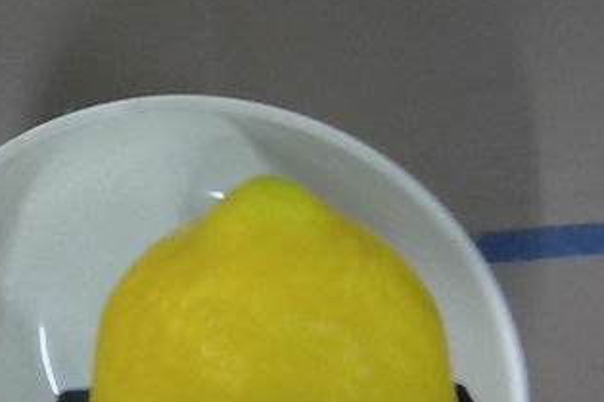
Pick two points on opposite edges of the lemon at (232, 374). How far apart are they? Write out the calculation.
Real size: about 5.7 cm
Edge pixels: (94, 374), (451, 374)
Size in the image = 451 - 94 = 357 px
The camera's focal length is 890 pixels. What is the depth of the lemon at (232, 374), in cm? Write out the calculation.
Depth = focal length * real size / size in the image = 890 * 5.7 / 357 = 14.2 cm
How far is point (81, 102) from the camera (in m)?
0.265
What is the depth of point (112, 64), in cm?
26.3
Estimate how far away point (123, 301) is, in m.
0.150
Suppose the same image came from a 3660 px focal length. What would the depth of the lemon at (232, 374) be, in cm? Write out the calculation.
Depth = focal length * real size / size in the image = 3660 * 5.7 / 357 = 58.4 cm
